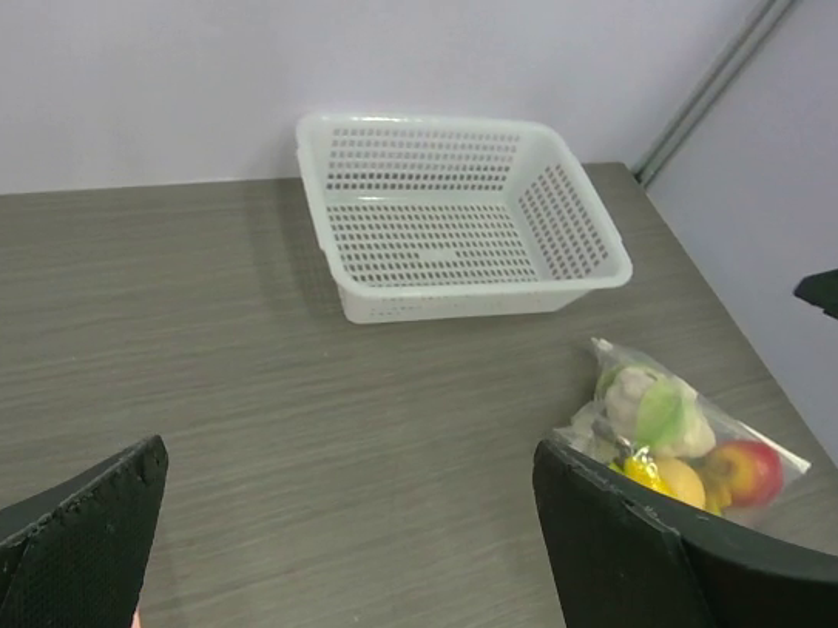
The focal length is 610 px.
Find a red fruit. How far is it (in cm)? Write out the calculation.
Pixel: (744, 466)
Edges: (743, 440), (743, 505)
Size in pixels = 505 - 440 = 65 px
Physical size ≈ 6.7 cm
Depth = focal length · physical size / size in pixels = 610 · 6.7 / 65 = 62.9 cm
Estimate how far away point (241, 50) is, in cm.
60.8
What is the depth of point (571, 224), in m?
0.739
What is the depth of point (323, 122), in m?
0.686
